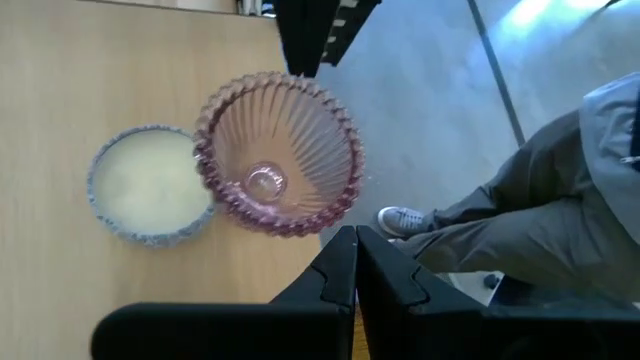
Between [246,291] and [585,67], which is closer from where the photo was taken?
[246,291]

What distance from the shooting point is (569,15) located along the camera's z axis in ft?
7.95

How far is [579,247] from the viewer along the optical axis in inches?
25.00

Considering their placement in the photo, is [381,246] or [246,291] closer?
[381,246]

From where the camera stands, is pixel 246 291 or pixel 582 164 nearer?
pixel 246 291

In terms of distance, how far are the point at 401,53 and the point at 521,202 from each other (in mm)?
1084

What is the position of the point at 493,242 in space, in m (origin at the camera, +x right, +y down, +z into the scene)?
(0.419, 0.146, 0.792)

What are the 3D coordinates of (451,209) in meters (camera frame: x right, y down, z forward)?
(0.427, 0.087, 1.074)

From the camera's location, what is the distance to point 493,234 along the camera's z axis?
0.80m

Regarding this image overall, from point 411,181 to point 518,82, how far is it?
3.694ft

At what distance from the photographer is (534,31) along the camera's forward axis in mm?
2196

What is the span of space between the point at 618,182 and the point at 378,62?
46.00 inches

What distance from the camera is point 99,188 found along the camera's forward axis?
15.9 centimetres

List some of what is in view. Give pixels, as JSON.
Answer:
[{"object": "ribbed purplish-pink glass holder", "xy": [277, 151]}]

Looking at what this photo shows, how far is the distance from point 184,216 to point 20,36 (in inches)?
5.73

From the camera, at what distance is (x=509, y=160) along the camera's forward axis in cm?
82.0

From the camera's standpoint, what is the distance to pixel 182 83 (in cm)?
21.2

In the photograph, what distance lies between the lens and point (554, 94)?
2.03 meters
